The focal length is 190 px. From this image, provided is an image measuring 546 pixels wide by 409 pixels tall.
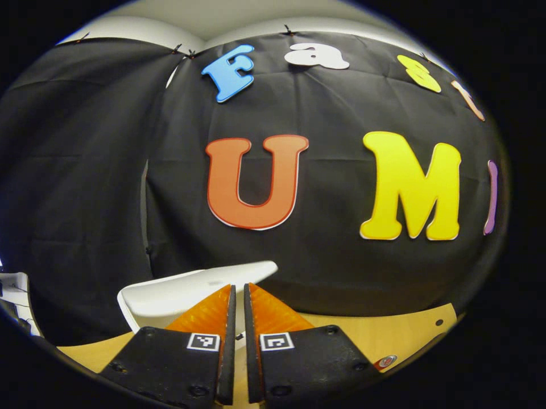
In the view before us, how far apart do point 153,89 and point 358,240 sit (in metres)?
1.059

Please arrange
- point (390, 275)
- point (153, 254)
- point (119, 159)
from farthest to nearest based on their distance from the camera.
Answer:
point (153, 254) → point (119, 159) → point (390, 275)

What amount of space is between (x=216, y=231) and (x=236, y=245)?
0.087 meters

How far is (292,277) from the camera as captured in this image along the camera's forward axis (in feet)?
1.608

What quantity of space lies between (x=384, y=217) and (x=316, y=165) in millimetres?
238

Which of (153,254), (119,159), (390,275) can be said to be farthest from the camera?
(153,254)

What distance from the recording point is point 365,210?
0.425 meters

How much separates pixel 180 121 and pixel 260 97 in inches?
13.49

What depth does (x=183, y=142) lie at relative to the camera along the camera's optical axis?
1.939 feet

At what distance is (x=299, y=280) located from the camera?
19.03 inches

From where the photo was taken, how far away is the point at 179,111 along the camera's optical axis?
602 millimetres

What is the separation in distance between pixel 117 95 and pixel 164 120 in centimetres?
28.6

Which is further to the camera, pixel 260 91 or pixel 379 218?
pixel 260 91

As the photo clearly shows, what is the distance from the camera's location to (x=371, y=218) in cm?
42.0

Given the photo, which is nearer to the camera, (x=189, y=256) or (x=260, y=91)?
(x=260, y=91)

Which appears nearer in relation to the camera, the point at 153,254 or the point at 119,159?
the point at 119,159

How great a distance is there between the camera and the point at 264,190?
0.515 meters

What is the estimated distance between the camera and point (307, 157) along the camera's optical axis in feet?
1.555

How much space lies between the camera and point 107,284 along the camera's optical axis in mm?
443

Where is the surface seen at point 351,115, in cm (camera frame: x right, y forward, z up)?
(23.2, 42.5, 28.4)

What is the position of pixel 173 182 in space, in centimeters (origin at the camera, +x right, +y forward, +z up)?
(-36.5, 59.4, 9.8)

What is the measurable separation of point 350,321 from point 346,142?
60.2cm

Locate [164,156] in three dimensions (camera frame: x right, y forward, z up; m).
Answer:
(-0.421, 0.605, 0.223)
